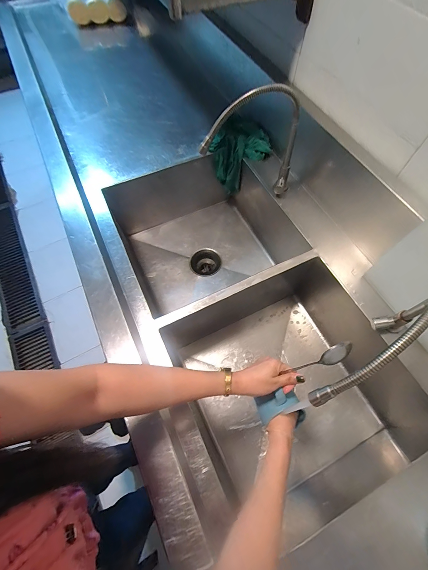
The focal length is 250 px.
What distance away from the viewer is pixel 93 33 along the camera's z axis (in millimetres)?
1226

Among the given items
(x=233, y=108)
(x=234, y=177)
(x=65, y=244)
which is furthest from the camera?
(x=65, y=244)

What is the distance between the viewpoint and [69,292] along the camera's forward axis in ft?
5.008

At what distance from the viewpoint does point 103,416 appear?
1.032ft

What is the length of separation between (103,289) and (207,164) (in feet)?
1.682

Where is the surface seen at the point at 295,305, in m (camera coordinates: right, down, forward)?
(0.270, 0.069, 0.824)

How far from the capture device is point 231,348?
0.756 m

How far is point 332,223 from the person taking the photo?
801 millimetres

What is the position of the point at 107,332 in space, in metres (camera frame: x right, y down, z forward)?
(-0.228, 0.105, 0.552)

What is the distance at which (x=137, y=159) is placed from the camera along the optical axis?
82.7cm

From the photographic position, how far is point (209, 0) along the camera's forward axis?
0.486m

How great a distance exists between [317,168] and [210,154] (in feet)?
1.063

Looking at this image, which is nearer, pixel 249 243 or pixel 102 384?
pixel 102 384

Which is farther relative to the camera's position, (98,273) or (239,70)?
(239,70)

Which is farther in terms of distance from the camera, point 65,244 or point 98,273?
point 65,244

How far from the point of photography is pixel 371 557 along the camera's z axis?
15.02 inches

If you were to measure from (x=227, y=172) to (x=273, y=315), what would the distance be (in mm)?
494

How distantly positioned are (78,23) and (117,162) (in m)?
0.881

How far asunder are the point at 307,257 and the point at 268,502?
0.510m

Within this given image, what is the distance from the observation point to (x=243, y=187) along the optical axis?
0.922 metres

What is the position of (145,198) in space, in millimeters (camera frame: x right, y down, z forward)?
(-222, -282, 861)

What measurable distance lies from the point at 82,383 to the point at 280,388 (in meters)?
0.306

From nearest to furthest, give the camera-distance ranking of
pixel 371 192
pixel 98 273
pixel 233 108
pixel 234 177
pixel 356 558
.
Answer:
pixel 356 558
pixel 233 108
pixel 98 273
pixel 371 192
pixel 234 177
